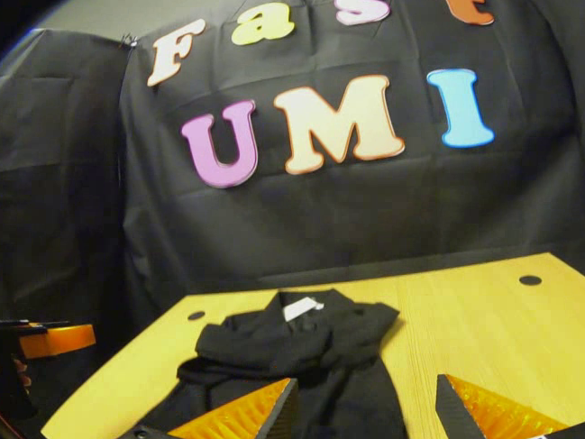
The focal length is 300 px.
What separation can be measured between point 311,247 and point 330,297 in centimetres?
33.8

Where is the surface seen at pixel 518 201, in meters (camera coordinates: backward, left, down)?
(-0.733, -0.689, -0.101)

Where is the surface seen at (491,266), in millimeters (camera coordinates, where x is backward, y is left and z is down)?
(-584, -471, 110)

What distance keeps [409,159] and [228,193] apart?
1.909 ft

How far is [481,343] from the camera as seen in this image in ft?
1.080

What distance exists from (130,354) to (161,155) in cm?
79.2

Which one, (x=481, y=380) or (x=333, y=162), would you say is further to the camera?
(x=333, y=162)

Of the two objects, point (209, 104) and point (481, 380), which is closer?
point (481, 380)

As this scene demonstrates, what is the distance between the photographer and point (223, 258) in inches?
40.17

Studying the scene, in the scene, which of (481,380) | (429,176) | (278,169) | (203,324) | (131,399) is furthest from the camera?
(278,169)

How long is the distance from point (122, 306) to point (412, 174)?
3.772 ft

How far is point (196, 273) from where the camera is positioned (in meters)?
1.057

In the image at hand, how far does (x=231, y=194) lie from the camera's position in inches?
38.49

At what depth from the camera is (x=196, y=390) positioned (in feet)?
1.182

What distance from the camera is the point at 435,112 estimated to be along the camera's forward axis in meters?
0.769

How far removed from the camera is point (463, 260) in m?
0.818

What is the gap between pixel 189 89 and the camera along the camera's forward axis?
98.0 centimetres

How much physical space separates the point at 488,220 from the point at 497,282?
0.357 m

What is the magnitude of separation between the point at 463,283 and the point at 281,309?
0.401 meters

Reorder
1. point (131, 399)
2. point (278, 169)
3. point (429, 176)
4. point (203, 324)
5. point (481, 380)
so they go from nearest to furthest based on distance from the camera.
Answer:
point (481, 380) → point (131, 399) → point (203, 324) → point (429, 176) → point (278, 169)

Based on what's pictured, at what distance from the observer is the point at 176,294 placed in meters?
1.097

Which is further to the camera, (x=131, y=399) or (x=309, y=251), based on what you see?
(x=309, y=251)

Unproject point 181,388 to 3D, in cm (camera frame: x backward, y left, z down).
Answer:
(-37.0, 19.2, 28.1)
